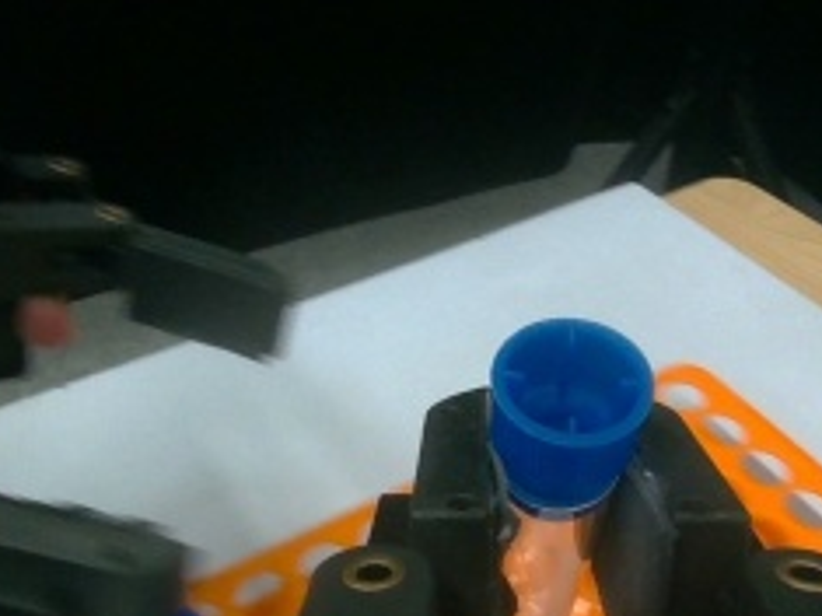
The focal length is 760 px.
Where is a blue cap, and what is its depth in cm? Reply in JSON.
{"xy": [571, 372], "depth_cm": 8.3}
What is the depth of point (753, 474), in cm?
28.3
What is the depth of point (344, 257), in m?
1.17
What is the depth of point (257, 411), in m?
0.37
